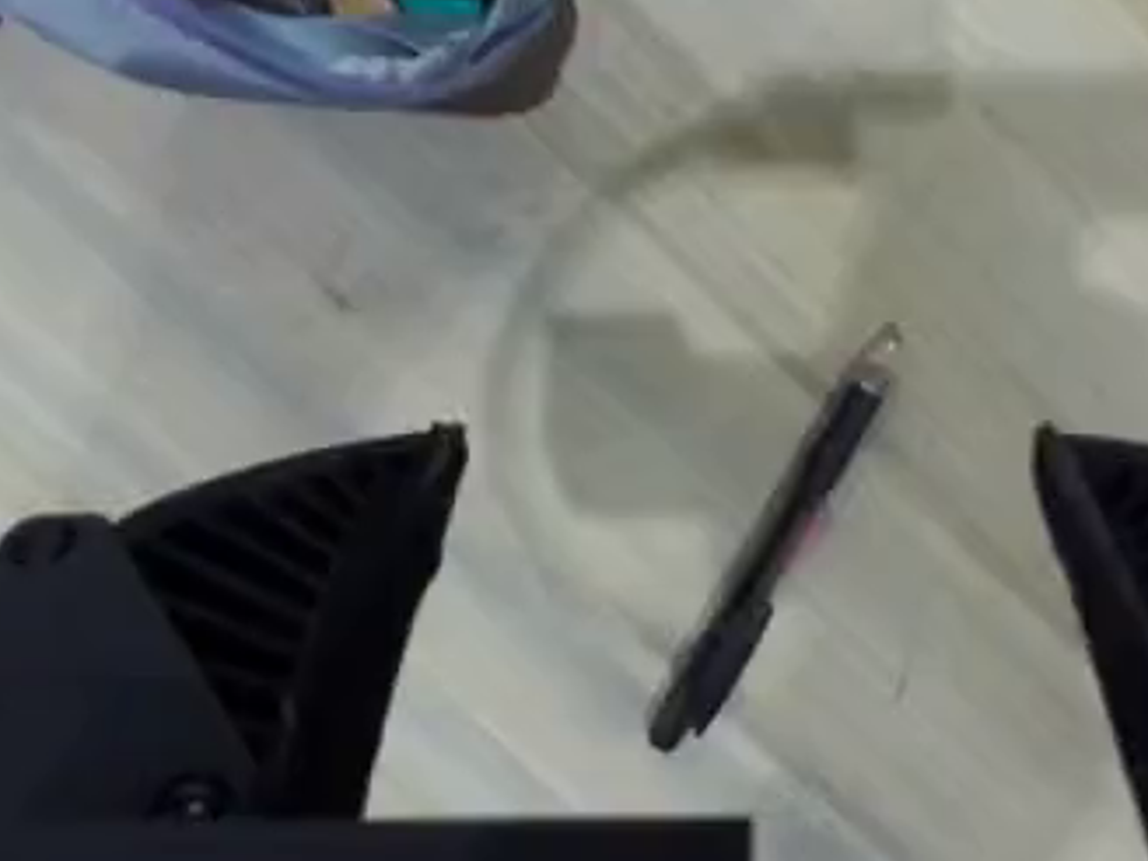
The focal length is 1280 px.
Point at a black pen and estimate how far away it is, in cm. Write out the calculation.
Location: (782, 540)
Edges: (661, 752), (897, 330)
Size in pixels = √((897 - 661)² + (752 - 330)²) = 484 px
Real size ≈ 14.7 cm
Distance = focal length × real size / size in pixels = 1280 × 14.7 / 484 = 38.9 cm
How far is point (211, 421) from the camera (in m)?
0.38
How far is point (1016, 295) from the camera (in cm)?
36.3
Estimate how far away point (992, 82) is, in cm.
35.2
